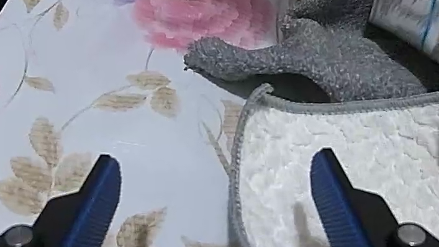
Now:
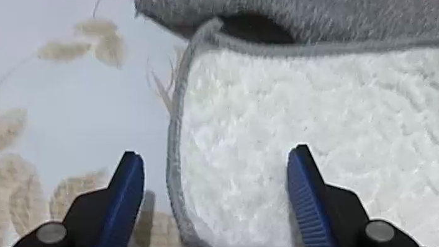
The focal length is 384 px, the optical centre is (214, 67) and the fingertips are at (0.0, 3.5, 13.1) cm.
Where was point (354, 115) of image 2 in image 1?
[379, 163]
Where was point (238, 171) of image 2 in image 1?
[286, 211]
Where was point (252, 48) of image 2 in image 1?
[295, 107]
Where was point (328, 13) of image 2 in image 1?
[359, 74]
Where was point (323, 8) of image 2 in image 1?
[354, 67]
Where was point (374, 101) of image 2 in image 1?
[397, 150]
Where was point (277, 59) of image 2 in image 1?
[316, 115]
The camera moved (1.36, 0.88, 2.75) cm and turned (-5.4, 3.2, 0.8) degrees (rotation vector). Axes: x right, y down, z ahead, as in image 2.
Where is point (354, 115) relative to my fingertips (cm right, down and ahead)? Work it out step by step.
Same point in image 1: (379, 163)
Lens distortion: too large to triangulate
Depth by eye ≈ 14.2 cm
Right of the camera ≈ 5.5 cm
Down from the camera ≈ 1.9 cm
From the fingertips = (right, down, depth) - fingertips = (5.5, 1.9, 14.2) - (0.0, 3.5, 13.1) = (5.5, -1.6, 1.1) cm
Between the fingers? no
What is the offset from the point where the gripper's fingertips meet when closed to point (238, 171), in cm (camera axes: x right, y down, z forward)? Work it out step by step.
Same point in image 1: (286, 211)
Lens distortion: too large to triangulate
Depth by eye ≈ 12.2 cm
Right of the camera = (x - centre x) × depth / focal length = (238 - 214) × 12.2 / 384 = 0.8 cm
Down from the camera = (y - centre y) × depth / focal length = (171 - 67) × 12.2 / 384 = 3.3 cm
From the fingertips = (right, down, depth) - fingertips = (0.8, 3.3, 12.2) - (0.0, 3.5, 13.1) = (0.8, -0.2, -0.9) cm
Between the fingers? yes
